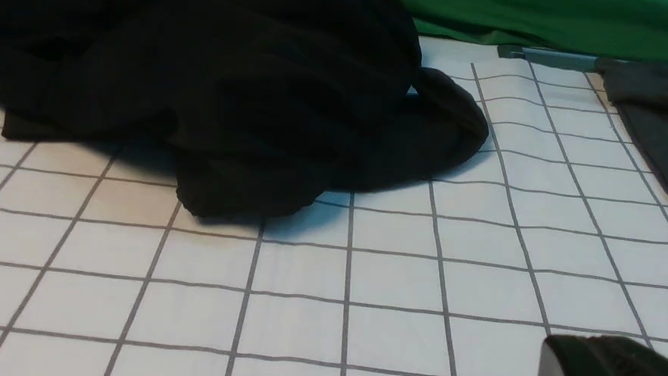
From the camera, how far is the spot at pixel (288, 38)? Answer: about 0.376 m
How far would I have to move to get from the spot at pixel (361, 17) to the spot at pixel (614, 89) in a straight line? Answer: about 0.243 m
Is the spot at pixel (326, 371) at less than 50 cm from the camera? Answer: yes
